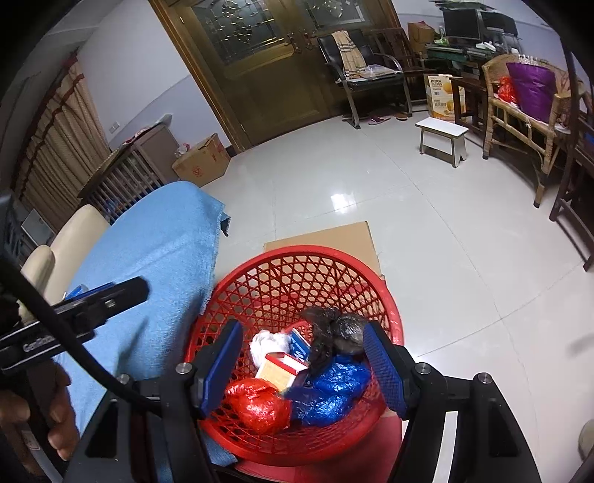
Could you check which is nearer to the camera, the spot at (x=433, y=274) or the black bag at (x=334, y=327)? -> The black bag at (x=334, y=327).
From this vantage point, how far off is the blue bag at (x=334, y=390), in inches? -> 9.3 in.
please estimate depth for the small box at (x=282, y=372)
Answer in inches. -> 9.7 in.
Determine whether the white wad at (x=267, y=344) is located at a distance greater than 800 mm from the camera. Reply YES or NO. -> NO.
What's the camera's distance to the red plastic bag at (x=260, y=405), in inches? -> 8.0 in.
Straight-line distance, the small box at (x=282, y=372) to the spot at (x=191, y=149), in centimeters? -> 246.1 cm.
